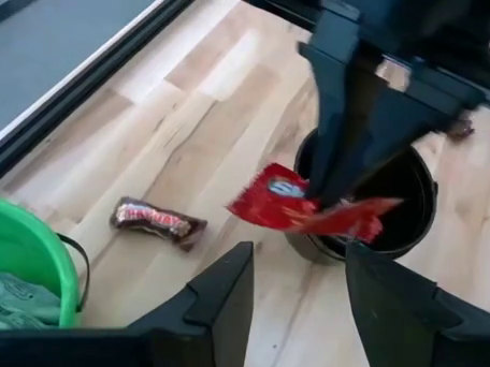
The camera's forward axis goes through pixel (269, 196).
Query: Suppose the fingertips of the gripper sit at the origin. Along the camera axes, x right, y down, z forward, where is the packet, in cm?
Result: (1.0, -1.2, 6.3)
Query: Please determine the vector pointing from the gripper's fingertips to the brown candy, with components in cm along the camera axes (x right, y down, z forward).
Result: (-12.9, 0.5, 25.5)
